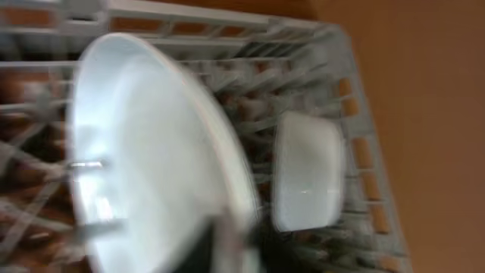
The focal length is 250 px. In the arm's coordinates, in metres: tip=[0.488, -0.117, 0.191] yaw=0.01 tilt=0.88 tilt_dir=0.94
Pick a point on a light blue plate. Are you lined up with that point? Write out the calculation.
Light blue plate: pixel (152, 152)
Where the gripper would land if lowered vertically: (187, 216)
Gap right in the image ~ -0.017 m
Gap up in the image ~ 0.036 m
Image right, in the arm's axes = (cos(yaw), sin(yaw)) = (cos(0.01), sin(0.01)) = (1.000, 0.010)
Image up, in the arm's axes = (-sin(yaw), cos(yaw)) = (-0.010, 1.000)
Move = gap right * image right + gap up * image up = -0.017 * (1.000, 0.010) + 0.036 * (-0.010, 1.000) = (-0.017, 0.036) m
Goal = tip + move = (0.488, -0.117) + (-0.017, 0.036) = (0.471, -0.081) m
Distance to move = sqrt((-0.017)**2 + 0.036**2) = 0.040 m
Lined up (within 0.02 m)? 0.040 >= 0.02, so no
